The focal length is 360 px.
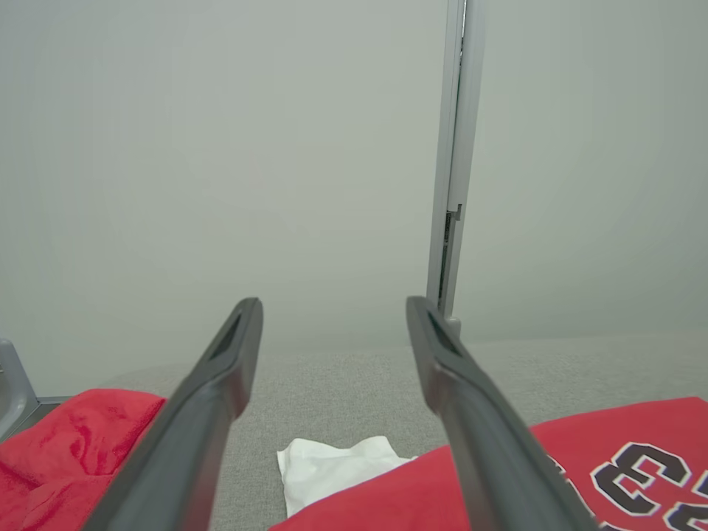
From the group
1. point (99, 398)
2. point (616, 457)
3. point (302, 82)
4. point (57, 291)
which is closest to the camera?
point (616, 457)

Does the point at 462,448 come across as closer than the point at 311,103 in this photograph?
Yes

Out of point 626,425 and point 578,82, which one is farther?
point 578,82

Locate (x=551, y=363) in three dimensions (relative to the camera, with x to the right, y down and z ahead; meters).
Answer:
(0.250, 0.125, 0.454)

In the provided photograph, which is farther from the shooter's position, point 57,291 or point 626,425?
point 57,291

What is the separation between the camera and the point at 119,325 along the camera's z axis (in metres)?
0.78

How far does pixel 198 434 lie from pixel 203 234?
0.73m

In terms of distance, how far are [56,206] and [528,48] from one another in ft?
3.09

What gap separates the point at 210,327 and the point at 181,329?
0.218 feet

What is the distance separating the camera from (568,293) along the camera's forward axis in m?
0.85

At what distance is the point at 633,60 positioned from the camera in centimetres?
69.2

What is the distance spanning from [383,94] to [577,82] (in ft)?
1.22

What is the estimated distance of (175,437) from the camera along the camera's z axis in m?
0.06

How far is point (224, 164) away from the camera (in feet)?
2.27

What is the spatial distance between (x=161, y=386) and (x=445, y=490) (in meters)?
0.36

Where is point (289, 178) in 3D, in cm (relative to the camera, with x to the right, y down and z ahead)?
(-12.6, -16.9, 71.1)

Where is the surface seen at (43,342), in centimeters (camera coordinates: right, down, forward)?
(-70.6, 17.4, 77.4)

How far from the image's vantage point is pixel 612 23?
0.67 m

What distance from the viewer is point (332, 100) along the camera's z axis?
26.47 inches

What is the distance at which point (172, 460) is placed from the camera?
0.06 metres

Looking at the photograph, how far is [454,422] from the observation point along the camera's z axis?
2.82 inches

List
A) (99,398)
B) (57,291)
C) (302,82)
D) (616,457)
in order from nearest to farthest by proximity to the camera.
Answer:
(616,457) < (99,398) < (302,82) < (57,291)

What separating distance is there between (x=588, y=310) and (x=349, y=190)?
25.54 inches
